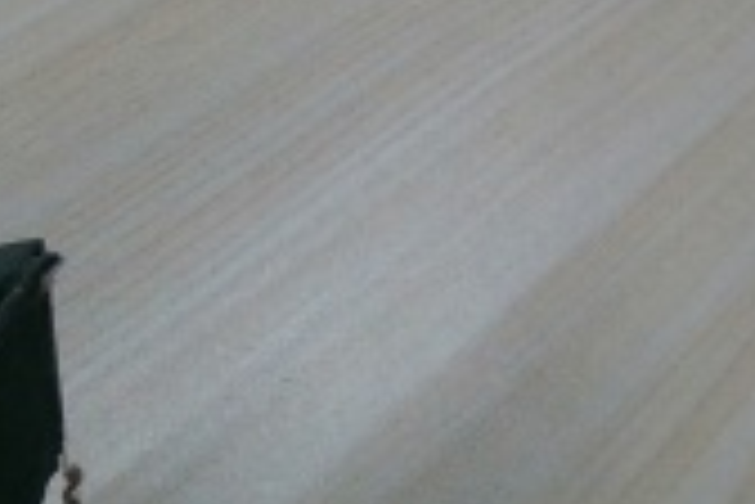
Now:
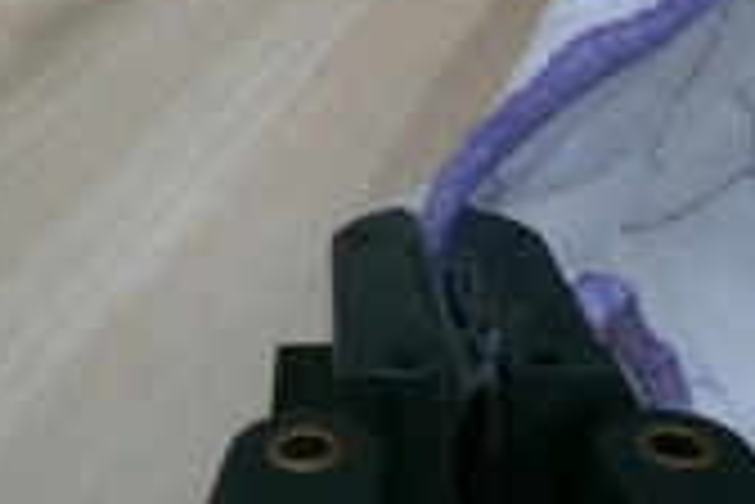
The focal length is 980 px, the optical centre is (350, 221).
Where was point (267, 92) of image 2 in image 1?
out of view
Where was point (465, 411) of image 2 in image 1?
on the gripper
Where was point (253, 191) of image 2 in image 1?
out of view
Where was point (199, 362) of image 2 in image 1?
out of view
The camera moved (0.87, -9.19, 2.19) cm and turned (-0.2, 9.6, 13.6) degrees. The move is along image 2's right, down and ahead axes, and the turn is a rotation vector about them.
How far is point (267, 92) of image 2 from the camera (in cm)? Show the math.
Match in image 1: out of view, so can't triangulate
Depth ≈ 20.8 cm
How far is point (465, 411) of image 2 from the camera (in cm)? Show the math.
Match in image 1: it moves with the camera, so can't triangulate
Depth ≈ 8.1 cm
